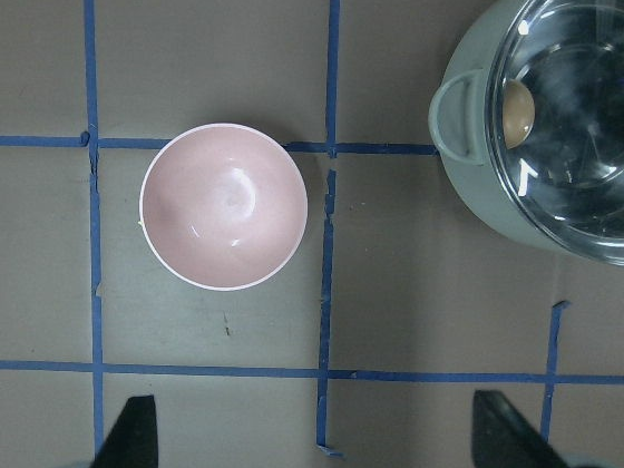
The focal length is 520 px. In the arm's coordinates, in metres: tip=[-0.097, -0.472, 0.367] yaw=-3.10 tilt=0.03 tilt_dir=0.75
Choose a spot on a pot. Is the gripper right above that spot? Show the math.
Pot: pixel (526, 114)
Where the gripper would land: (291, 244)
Gap right in the image ~ 0.199 m
Gap up in the image ~ 0.112 m
Image right, in the arm's axes = (cos(yaw), sin(yaw)) = (cos(-3.10), sin(-3.10)) = (-0.999, -0.042)
Image up, in the arm's axes = (-sin(yaw), cos(yaw)) = (0.042, -0.999)
Move = gap right * image right + gap up * image up = 0.199 * (-0.999, -0.042) + 0.112 * (0.042, -0.999) = (-0.194, -0.120) m
New position = tip + move = (-0.097, -0.472) + (-0.194, -0.120) = (-0.291, -0.592) m
Distance to move = sqrt((-0.194)**2 + (-0.120)**2) = 0.228 m
Lined up (within 0.02 m)? 0.228 >= 0.02, so no
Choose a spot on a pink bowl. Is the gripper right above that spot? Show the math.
Pink bowl: pixel (224, 195)
Where the gripper would land: (291, 244)
Gap right in the image ~ -0.064 m
Gap up in the image ~ 0.042 m
Image right, in the arm's axes = (cos(yaw), sin(yaw)) = (cos(-3.10), sin(-3.10)) = (-0.999, -0.042)
Image up, in the arm's axes = (-sin(yaw), cos(yaw)) = (0.042, -0.999)
Move = gap right * image right + gap up * image up = -0.064 * (-0.999, -0.042) + 0.042 * (0.042, -0.999) = (0.066, -0.039) m
New position = tip + move = (-0.097, -0.472) + (0.066, -0.039) = (-0.031, -0.511) m
Distance to move = sqrt(0.066**2 + (-0.039)**2) = 0.077 m
Lined up (within 0.02 m)? 0.077 >= 0.02, so no
